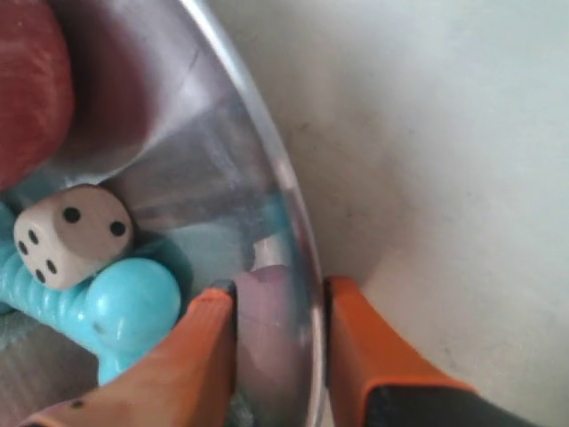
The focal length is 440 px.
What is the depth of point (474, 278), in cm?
11.9
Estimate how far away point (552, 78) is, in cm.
9.9
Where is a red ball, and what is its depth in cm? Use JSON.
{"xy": [36, 86], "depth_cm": 11.2}
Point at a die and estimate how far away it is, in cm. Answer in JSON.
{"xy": [76, 231], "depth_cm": 12.9}
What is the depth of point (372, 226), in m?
0.129
